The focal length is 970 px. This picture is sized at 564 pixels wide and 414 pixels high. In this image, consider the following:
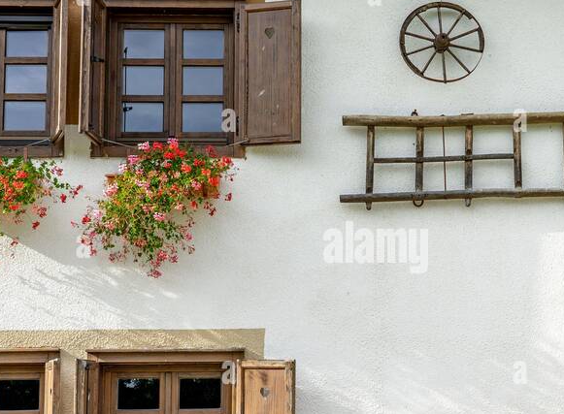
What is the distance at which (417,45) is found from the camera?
7.12m

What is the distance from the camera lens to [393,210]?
6921 millimetres

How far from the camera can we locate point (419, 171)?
694 cm

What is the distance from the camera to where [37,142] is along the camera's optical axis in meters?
7.18

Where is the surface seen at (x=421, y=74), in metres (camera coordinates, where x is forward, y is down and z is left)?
(7.08, -0.97, -1.02)

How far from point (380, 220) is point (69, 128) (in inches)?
90.8

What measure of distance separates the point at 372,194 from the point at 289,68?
1063 millimetres

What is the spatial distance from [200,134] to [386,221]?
152 cm

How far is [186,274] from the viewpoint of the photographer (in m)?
6.92

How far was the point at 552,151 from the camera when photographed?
6917mm

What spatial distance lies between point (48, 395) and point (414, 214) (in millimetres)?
2855

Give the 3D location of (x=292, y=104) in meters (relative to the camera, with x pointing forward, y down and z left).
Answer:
(6.92, -0.72, -0.08)

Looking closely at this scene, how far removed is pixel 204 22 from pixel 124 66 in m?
0.67

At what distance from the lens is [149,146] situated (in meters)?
6.89

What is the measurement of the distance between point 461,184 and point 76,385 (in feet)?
9.98

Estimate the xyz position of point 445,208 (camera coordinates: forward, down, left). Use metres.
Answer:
(6.89, 0.01, -1.17)

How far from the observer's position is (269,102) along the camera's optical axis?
22.8 feet

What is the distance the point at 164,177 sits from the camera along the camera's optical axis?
6.74m
